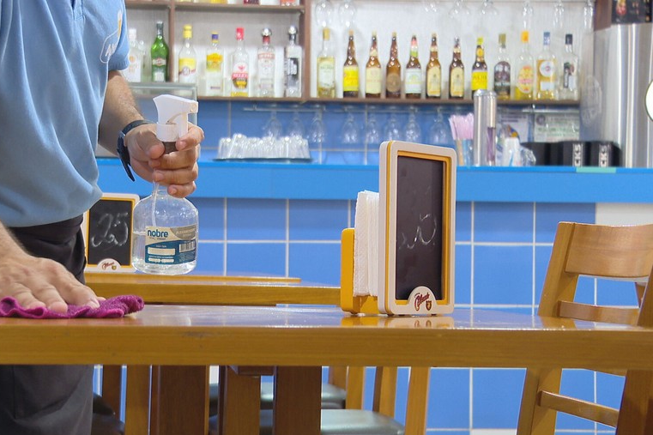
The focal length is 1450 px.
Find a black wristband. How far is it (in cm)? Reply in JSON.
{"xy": [124, 148], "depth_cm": 224.6}
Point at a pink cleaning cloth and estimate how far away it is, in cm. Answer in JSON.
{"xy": [44, 312], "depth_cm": 161.9}
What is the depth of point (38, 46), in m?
2.01
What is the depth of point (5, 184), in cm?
200.9
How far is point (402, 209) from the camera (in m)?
1.91
